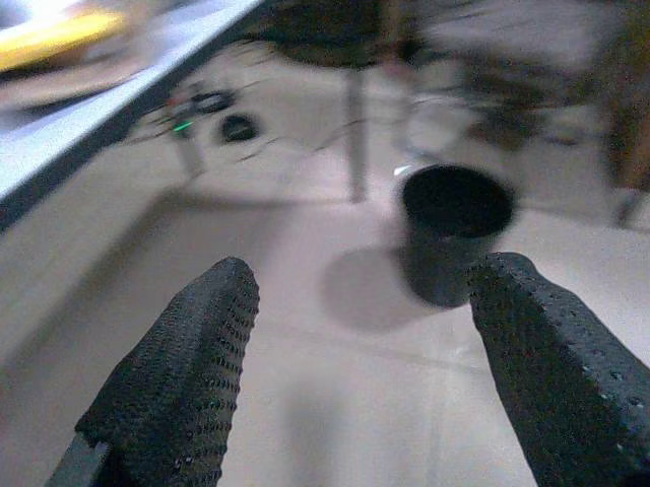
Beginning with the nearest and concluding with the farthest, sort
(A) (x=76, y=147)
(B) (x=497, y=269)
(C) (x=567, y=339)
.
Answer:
(C) (x=567, y=339) < (B) (x=497, y=269) < (A) (x=76, y=147)

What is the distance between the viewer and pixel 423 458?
2.551 feet

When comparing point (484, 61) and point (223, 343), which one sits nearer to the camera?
point (223, 343)

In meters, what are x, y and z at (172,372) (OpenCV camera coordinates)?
(-0.023, 0.019, 0.061)

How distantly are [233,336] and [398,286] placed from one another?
38.11 inches

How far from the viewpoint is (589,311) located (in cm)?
6.9

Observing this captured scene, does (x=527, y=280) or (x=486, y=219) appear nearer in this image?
(x=527, y=280)

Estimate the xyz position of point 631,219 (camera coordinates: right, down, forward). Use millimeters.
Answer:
(814, -63, 1099)

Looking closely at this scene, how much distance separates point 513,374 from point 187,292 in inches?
2.55

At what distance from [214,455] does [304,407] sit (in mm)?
839

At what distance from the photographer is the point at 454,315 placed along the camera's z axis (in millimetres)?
960

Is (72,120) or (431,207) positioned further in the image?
(431,207)

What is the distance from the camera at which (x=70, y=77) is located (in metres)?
0.294

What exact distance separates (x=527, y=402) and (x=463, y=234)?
1005 mm

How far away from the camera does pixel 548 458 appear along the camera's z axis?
0.218ft

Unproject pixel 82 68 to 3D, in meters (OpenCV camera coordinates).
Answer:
(-0.179, -0.128, 0.303)

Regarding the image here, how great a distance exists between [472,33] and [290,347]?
0.880m

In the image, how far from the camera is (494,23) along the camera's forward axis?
3.438ft

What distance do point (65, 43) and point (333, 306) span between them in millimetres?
797

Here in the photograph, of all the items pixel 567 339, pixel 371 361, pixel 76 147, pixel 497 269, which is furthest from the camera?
pixel 371 361

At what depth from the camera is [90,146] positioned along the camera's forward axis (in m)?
0.281

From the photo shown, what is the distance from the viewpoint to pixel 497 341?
86 millimetres

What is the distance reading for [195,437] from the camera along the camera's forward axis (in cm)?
6.3
